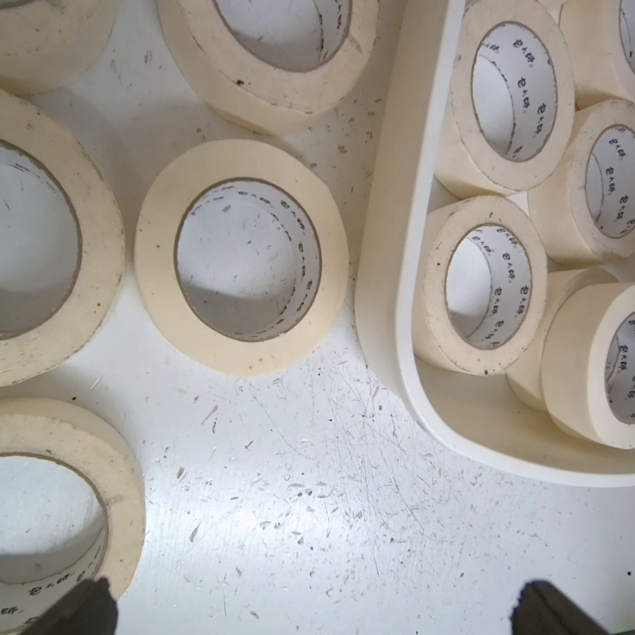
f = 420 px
If the outer roll at x=487, y=221 were pushed sideways toward the image's nearest edge, would it go left or right?

Right.

Which direction, left or right, do you sweep the outer roll at x=487, y=221 to get it farther from the gripper, as the camera sees it?

Right.

